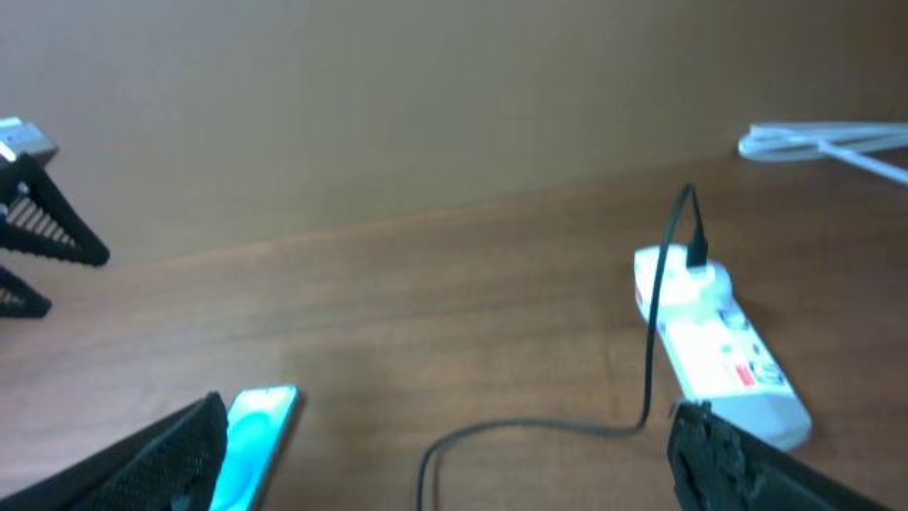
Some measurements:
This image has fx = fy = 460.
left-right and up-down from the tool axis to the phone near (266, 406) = Left by 17.2 cm, then down by 23.4 cm
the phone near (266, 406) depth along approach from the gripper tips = 25.5 cm
